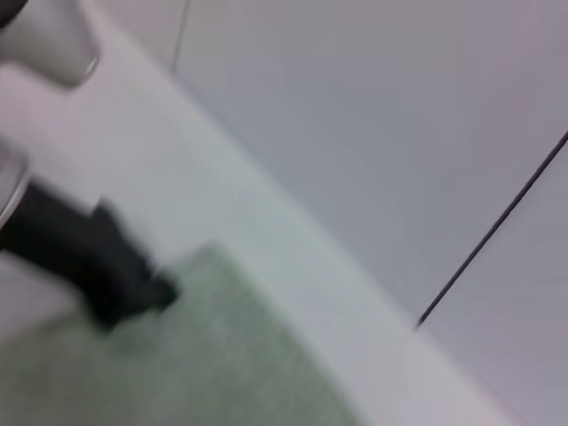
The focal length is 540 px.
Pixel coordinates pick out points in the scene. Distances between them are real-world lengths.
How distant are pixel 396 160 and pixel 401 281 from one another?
115mm

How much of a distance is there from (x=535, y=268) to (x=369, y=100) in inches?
7.73

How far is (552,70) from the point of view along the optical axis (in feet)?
1.208

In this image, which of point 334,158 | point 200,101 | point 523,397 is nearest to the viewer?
point 523,397

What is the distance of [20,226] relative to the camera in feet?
0.909

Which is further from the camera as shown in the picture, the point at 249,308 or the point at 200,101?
the point at 200,101

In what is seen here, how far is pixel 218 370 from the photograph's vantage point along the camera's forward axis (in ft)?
1.213

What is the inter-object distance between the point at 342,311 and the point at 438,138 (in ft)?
0.544

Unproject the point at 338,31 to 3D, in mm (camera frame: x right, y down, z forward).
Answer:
(43, -164, 486)

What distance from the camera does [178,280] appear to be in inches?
16.20

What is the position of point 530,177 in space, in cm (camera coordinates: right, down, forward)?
(17.7, -2.7, 39.9)

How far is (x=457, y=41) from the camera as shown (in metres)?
0.411

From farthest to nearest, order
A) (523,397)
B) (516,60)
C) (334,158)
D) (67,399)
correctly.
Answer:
(334,158) > (523,397) > (516,60) > (67,399)

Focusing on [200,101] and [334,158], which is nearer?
[334,158]

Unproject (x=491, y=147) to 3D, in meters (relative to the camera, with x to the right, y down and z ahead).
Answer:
(0.154, -0.051, 0.415)

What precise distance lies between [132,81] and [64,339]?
0.344 metres

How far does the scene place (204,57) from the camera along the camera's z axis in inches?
24.56

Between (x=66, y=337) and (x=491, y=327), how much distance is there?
331 millimetres

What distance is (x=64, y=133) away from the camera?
0.498 metres

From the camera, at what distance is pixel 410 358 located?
44.8cm

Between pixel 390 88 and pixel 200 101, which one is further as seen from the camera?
pixel 200 101

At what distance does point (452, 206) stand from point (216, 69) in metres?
0.317

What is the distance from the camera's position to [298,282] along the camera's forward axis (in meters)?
0.464
